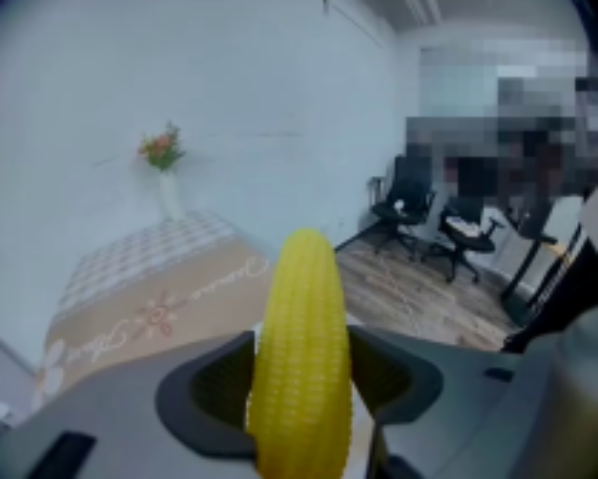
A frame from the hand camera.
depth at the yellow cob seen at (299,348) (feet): 0.3
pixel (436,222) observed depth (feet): 5.9
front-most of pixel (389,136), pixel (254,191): pixel (254,191)
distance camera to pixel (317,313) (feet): 0.3
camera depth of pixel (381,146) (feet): 5.5
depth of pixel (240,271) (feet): 1.1
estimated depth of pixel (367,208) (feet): 6.4
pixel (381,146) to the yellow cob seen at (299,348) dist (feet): 7.1
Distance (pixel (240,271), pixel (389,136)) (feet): 7.5
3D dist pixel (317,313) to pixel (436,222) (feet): 8.0
